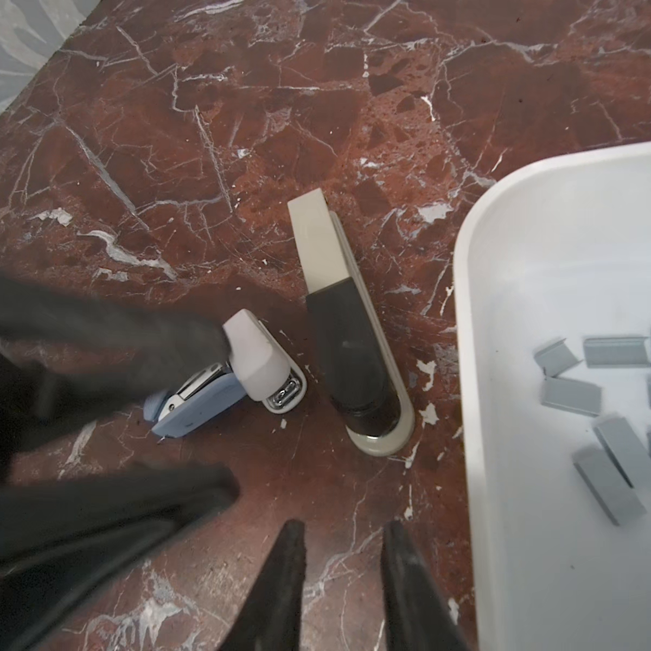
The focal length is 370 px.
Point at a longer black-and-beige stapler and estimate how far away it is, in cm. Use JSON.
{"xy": [349, 338], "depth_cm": 16.0}
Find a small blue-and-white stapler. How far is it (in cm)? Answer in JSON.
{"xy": [225, 383], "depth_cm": 20.5}
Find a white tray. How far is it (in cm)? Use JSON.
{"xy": [467, 315], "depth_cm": 14.2}
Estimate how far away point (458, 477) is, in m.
0.182
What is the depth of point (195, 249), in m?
0.283
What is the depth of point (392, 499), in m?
0.185
